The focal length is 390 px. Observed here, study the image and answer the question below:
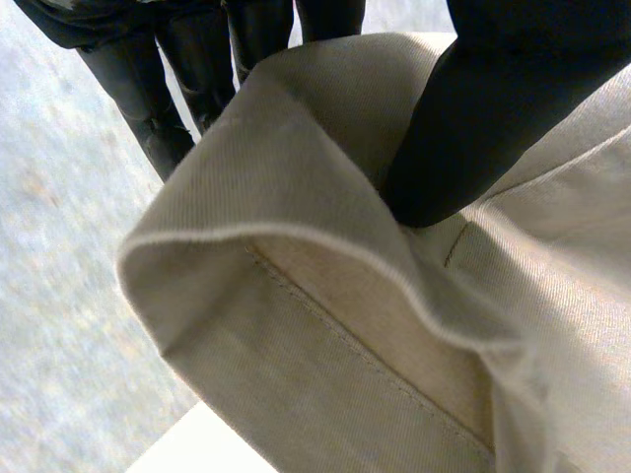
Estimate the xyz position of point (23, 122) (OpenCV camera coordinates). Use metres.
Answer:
(-0.384, -0.154, 0.502)

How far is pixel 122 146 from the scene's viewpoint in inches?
21.91

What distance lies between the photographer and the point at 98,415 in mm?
570

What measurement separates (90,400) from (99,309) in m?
0.135

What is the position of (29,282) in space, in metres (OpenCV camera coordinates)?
(-0.389, 0.058, 0.519)

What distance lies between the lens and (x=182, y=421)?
0.620m

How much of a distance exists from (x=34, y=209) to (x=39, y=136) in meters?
0.098

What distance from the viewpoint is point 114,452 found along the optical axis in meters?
0.585

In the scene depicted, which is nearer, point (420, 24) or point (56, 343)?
point (56, 343)

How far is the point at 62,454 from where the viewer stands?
1.816ft

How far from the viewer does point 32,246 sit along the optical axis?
517 mm

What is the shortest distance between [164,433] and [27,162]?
45.0cm

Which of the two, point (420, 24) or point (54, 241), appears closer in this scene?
point (54, 241)

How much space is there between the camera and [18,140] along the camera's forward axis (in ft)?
1.643

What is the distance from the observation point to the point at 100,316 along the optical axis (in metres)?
0.561

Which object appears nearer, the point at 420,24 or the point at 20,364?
the point at 20,364

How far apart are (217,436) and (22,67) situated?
0.555 m
